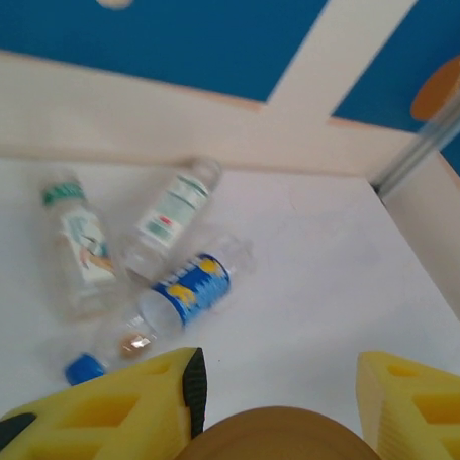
the blue-labelled bottle at pixel (x=164, y=308) est. width: 5.2 centimeters.
depth of the blue-labelled bottle at pixel (x=164, y=308): 36.7 centimeters.
